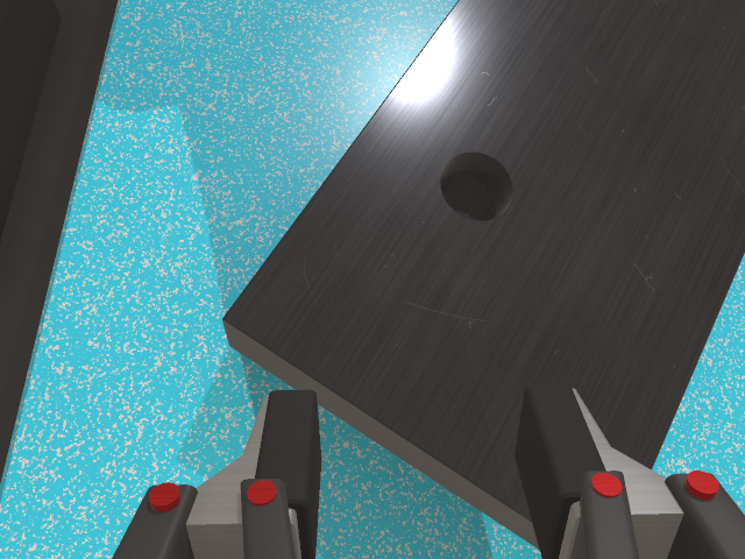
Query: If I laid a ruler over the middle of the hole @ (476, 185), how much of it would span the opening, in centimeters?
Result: 2.4 cm
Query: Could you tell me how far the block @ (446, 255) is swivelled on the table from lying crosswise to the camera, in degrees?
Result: 58°
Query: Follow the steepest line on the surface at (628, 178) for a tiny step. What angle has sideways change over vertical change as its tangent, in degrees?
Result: 90°
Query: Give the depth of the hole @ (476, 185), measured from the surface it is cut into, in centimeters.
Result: 1.6 cm
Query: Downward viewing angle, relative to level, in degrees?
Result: 71°
